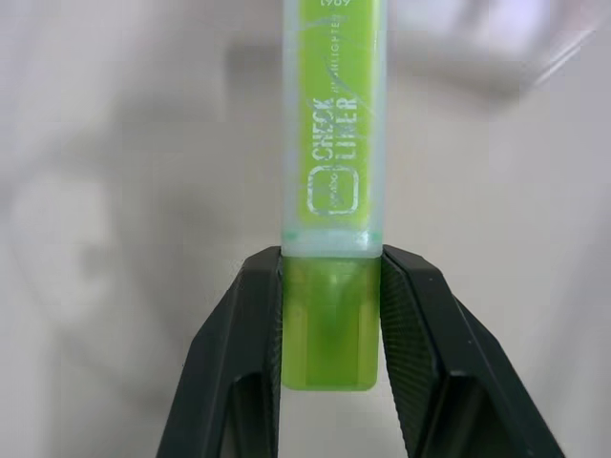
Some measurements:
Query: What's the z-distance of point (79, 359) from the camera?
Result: 14.5 cm or so.
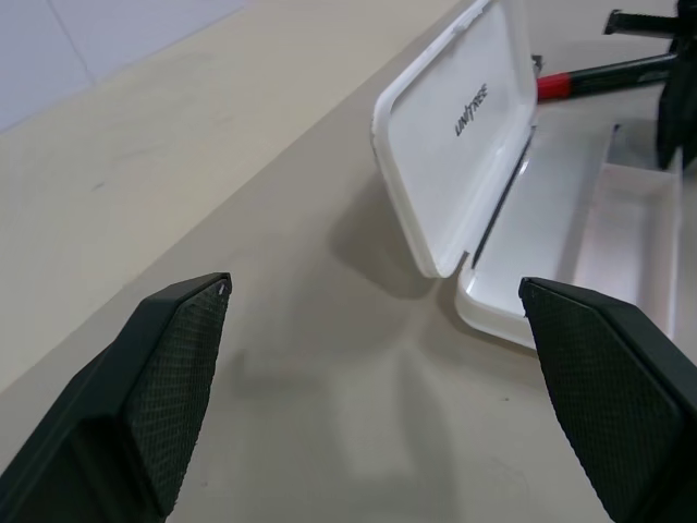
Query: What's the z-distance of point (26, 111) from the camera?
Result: 51.6 cm or so.
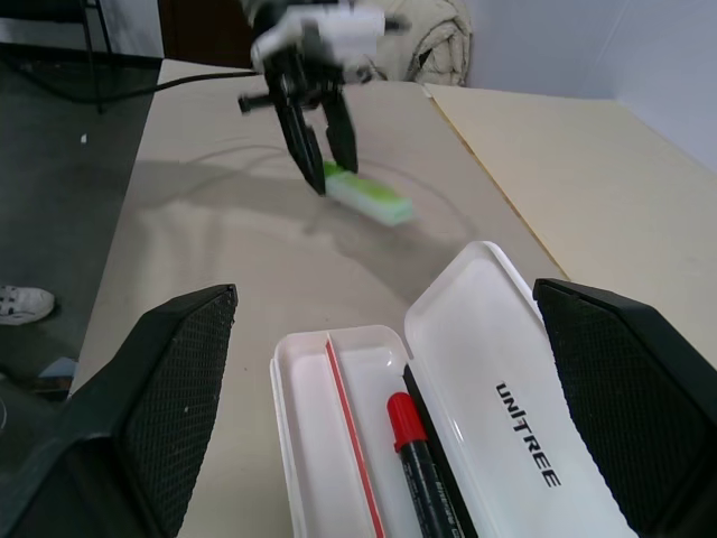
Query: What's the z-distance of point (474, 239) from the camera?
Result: 41.8 cm or so.
